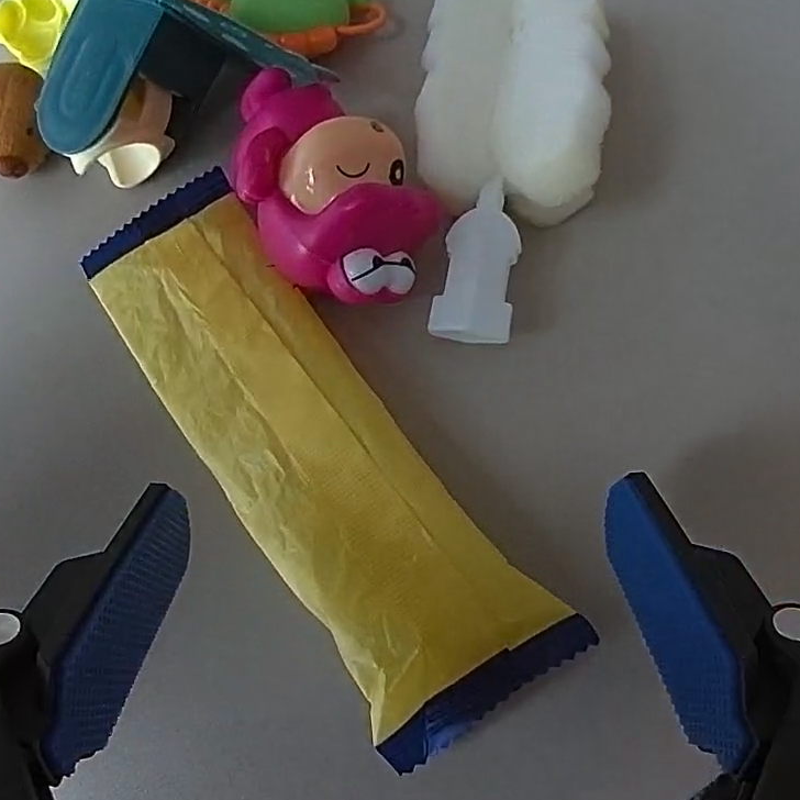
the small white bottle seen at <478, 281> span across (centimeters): 1.5
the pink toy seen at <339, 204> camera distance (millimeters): 135
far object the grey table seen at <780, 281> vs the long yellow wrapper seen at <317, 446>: grey table
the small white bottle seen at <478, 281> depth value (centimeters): 14.5
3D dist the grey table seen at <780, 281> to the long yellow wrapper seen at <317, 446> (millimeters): 124
